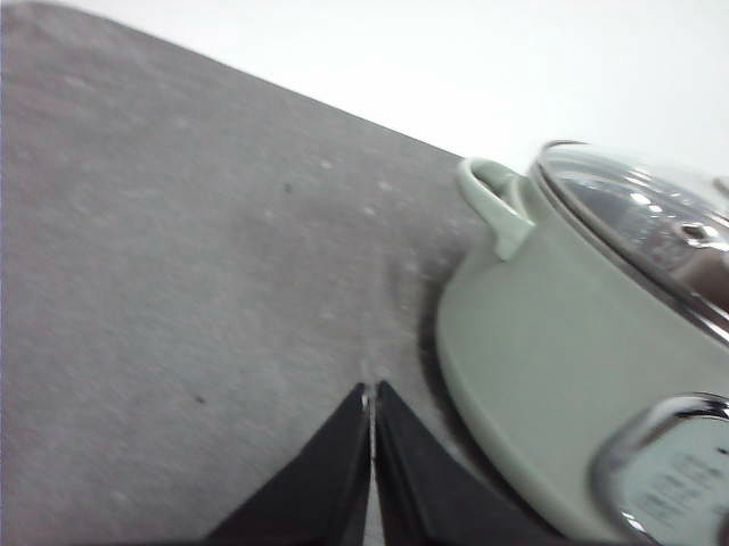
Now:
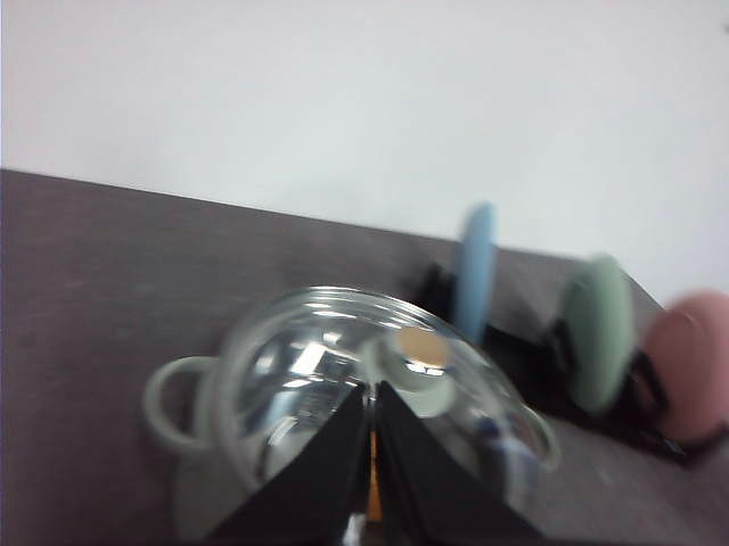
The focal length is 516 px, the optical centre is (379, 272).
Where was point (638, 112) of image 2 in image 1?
out of view
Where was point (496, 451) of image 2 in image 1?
out of view
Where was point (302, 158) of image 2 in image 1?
[541, 113]
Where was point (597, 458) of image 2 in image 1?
out of view
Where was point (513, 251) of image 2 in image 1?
out of view
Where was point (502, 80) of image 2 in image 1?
out of view
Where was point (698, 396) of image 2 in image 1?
out of view
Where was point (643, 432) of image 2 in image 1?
out of view
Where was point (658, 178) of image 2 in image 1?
out of view
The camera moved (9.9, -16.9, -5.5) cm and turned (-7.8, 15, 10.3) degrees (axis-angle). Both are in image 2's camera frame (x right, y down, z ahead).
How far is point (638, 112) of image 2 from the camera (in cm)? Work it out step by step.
In image 1: out of view, so can't triangulate
Depth by eye ≈ 90.9 cm
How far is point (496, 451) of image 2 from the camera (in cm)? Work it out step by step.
In image 1: out of view, so can't triangulate
Depth by eye ≈ 41.0 cm
